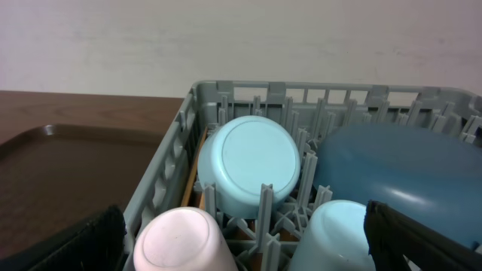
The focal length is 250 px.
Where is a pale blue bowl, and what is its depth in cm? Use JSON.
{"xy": [248, 155], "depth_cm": 25.2}
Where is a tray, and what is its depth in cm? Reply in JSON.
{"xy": [72, 166], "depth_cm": 37.7}
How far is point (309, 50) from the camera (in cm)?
55.0
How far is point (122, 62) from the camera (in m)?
0.594
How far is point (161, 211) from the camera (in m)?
0.233
